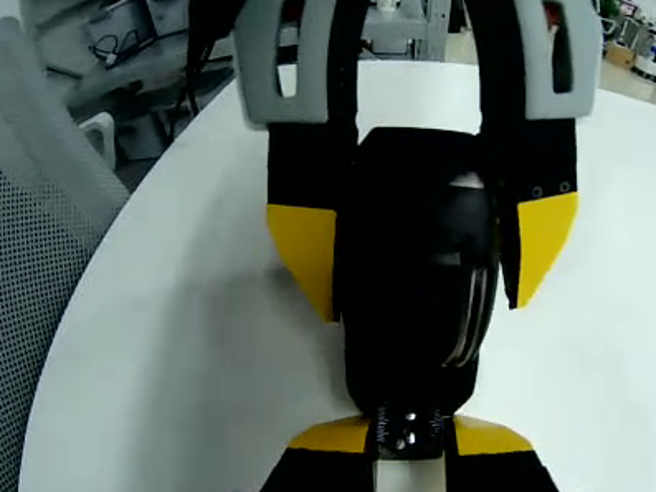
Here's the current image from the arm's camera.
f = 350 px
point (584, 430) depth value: 10.0cm.
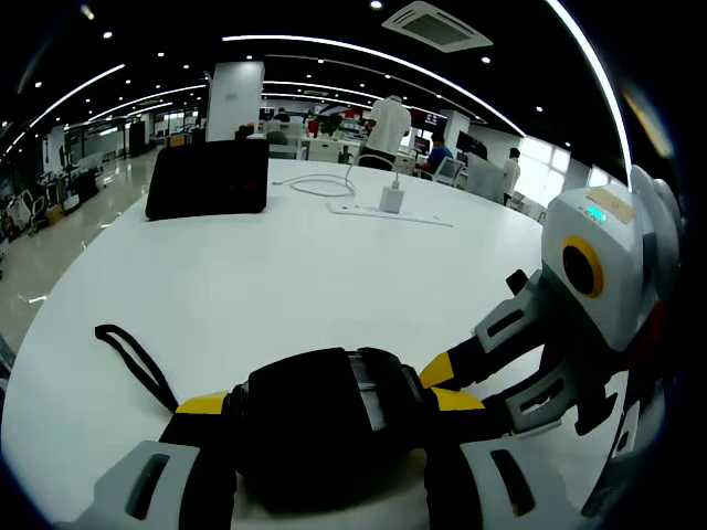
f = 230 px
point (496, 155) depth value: 468.6cm.
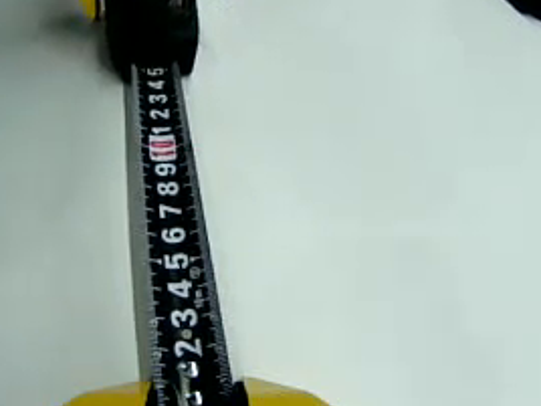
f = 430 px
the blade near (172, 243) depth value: 14.2cm.
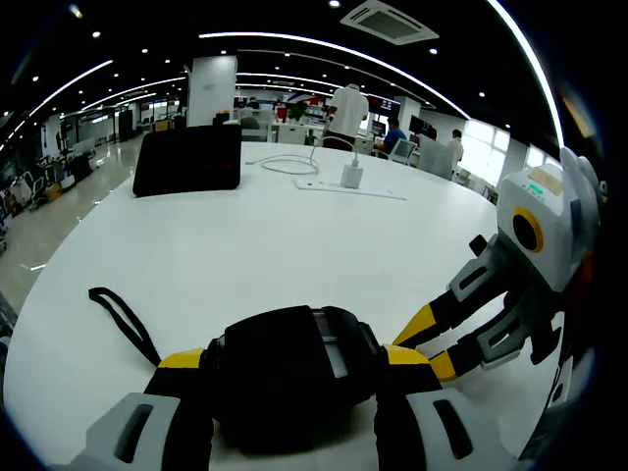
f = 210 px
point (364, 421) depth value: 10.3cm.
